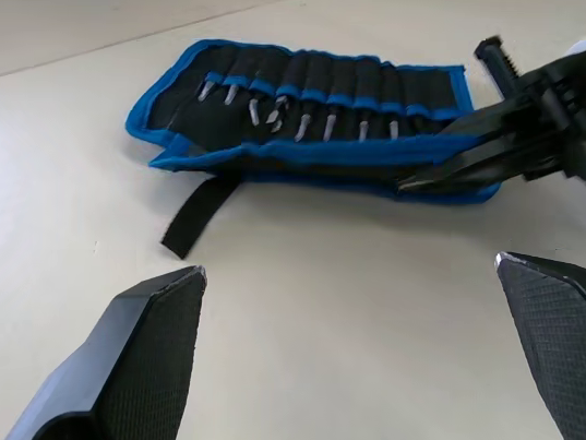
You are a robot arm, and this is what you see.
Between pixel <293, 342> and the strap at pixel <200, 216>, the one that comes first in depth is pixel <293, 342>.
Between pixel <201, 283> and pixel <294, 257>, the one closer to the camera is pixel <201, 283>.
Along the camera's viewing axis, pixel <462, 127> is 19.8 centimeters out.
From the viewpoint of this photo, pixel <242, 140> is 23.7 centimeters away.
